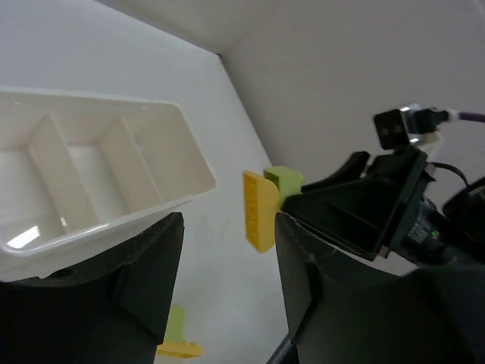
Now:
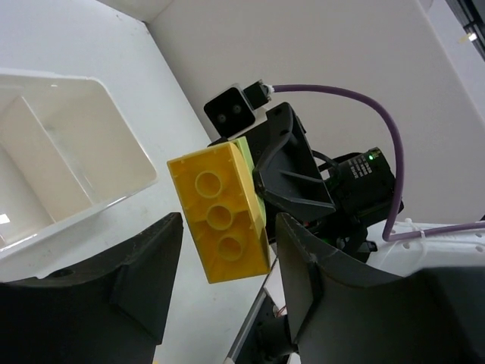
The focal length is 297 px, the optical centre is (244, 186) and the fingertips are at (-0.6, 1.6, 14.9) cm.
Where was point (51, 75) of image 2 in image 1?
[143, 100]
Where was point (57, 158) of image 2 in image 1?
[141, 164]
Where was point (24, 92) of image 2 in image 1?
[122, 113]
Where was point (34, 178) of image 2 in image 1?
[121, 179]
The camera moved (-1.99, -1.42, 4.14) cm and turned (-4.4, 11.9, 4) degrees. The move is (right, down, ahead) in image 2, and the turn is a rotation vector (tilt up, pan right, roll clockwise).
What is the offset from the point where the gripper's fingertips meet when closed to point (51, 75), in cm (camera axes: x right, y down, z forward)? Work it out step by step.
Same point in image 1: (143, 100)
Lens distortion: small
Corrected for the turn = (143, 100) rotated by (4.4, -11.9, -4) degrees = (56, 75)
Parallax in x = 56 - 51 = 5 px, too small to triangulate
Depth ≈ 28.7 cm
Right of the camera ≈ -18.8 cm
Down from the camera ≈ -10.8 cm
Offset = (right, down, depth) - fingertips = (-18.8, -10.8, 28.7) - (-0.6, 1.6, 14.9) = (-18.2, -12.4, 13.8) cm
Between the fingers? no
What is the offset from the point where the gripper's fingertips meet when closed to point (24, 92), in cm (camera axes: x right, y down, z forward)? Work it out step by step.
Same point in image 1: (122, 113)
Lens distortion: small
Corrected for the turn = (122, 113) rotated by (4.4, -11.9, -4) degrees = (31, 90)
Parallax in x = 31 - 24 = 7 px, too small to triangulate
Depth ≈ 27.9 cm
Right of the camera ≈ -20.9 cm
Down from the camera ≈ -9.0 cm
Offset = (right, down, depth) - fingertips = (-20.9, -9.0, 27.9) - (-0.6, 1.6, 14.9) = (-20.3, -10.6, 13.0) cm
Between the fingers? no
